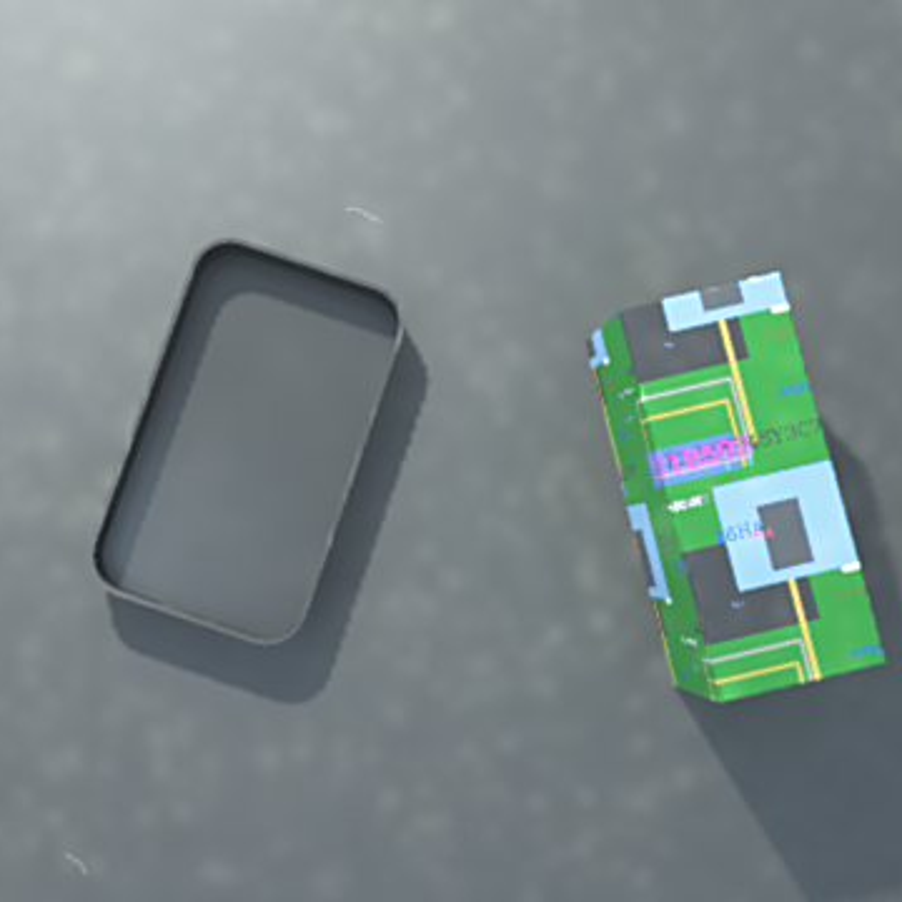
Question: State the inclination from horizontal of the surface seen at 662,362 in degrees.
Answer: 0

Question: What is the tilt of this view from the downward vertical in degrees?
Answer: 7

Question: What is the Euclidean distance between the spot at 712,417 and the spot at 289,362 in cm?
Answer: 15

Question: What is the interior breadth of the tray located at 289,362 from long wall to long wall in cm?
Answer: 8

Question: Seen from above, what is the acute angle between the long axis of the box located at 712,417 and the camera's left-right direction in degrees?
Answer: 76

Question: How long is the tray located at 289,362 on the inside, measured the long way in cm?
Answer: 13

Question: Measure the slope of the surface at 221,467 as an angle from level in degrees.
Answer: 0

